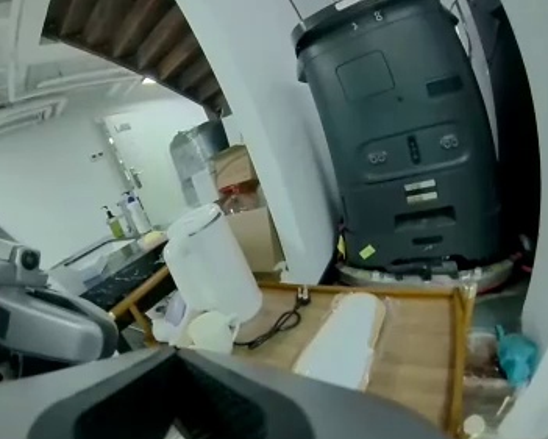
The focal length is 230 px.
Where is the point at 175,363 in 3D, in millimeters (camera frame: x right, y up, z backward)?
(-40, -65, -88)

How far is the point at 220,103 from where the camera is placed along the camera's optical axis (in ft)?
9.679

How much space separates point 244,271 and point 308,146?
0.766 metres

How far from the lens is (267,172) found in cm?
86.7

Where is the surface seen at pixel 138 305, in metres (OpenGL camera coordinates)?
(-0.345, -0.230, -0.524)

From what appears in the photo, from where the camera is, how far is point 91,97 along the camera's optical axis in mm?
2582

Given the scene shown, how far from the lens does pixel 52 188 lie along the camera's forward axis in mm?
2045

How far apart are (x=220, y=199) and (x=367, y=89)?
1.060 m

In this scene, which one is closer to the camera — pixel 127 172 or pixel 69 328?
pixel 69 328

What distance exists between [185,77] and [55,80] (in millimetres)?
1480

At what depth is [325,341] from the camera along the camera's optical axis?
1.249 ft

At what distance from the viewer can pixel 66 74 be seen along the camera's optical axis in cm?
182.1

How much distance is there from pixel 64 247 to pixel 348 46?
10.451ft

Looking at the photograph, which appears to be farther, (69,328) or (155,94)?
(155,94)

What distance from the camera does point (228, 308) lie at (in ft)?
1.635

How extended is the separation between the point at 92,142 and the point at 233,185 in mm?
2608

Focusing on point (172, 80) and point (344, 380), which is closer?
point (344, 380)

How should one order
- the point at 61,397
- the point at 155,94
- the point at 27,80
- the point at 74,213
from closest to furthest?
1. the point at 61,397
2. the point at 27,80
3. the point at 74,213
4. the point at 155,94

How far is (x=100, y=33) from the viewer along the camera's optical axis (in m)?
1.455

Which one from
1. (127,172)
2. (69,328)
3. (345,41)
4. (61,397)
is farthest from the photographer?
(127,172)

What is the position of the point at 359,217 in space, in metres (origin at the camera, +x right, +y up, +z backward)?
(0.318, 0.008, -0.920)

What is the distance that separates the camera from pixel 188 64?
84.78 inches

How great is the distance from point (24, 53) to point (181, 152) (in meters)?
1.744
